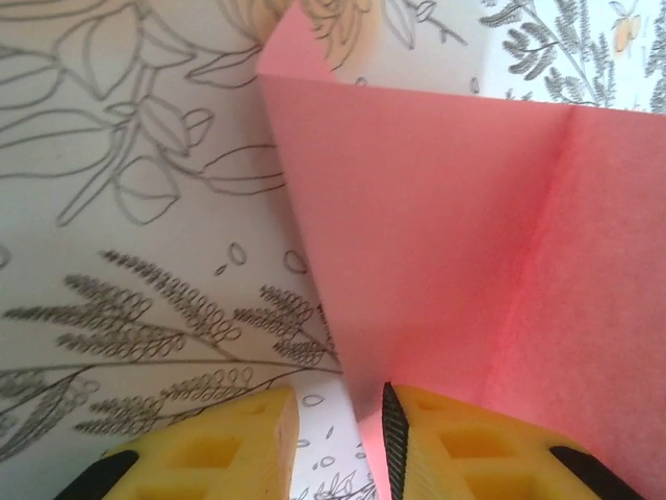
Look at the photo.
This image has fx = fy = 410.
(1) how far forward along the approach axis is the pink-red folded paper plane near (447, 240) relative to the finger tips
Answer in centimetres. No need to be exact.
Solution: Around 2 cm
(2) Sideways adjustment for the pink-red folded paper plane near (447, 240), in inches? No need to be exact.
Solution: Right: 1 in
